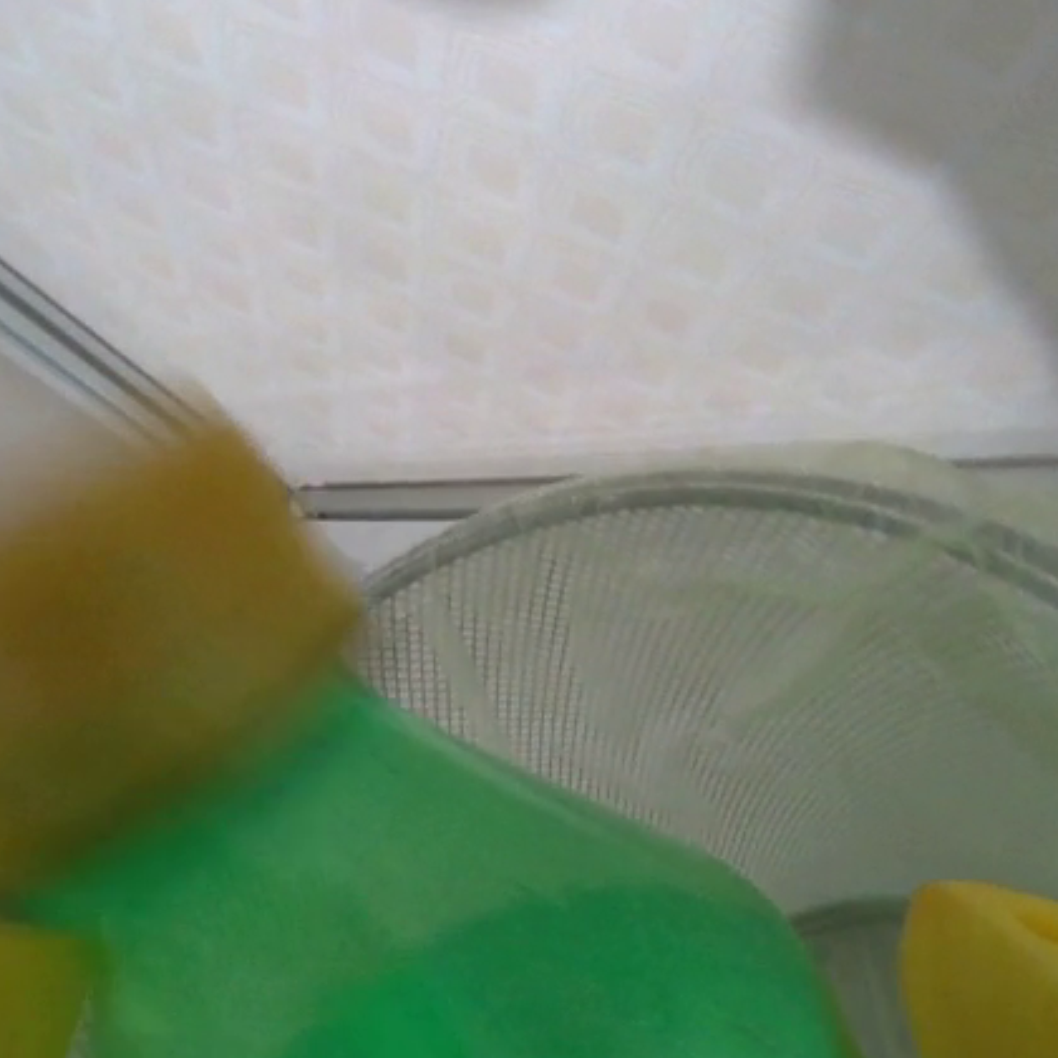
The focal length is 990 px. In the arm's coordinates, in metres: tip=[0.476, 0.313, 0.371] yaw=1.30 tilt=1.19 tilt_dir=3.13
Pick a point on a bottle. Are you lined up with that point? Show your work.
Bottle: at (467, 943)
Going straight down, the gripper lands at: (494, 927)
Error right in the picture ≈ -0.002 m
Error up in the picture ≈ -0.001 m
Picture right, in the arm's axes = (cos(yaw), sin(yaw)) = (cos(1.30), sin(1.30)) = (0.267, 0.964)
Picture up, in the arm's axes = (-sin(yaw), cos(yaw)) = (-0.964, 0.267)
Move = error right * picture right + error up * picture up = -0.002 * (0.267, 0.964) + (-0.001) * (-0.964, 0.267) = (0.000, -0.002) m
New position = tip + move = (0.476, 0.313) + (0.000, -0.002) = (0.476, 0.311) m
Length of the move = sqrt(0.000^2 + (-0.002)^2) = 0.002 m
Lined up (within 0.02 m)? 0.002 < 0.02, so yes
